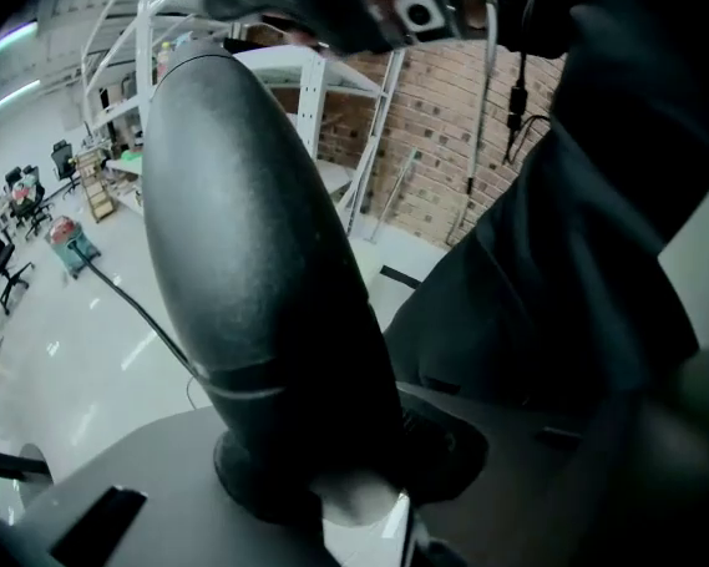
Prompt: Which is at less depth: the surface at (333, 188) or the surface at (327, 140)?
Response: Closer: the surface at (333, 188)

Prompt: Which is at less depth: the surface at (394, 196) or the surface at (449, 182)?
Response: Closer: the surface at (449, 182)

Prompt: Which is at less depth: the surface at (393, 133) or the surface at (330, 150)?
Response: Closer: the surface at (393, 133)

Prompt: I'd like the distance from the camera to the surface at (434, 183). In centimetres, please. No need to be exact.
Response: The surface at (434, 183) sits about 99 cm away.

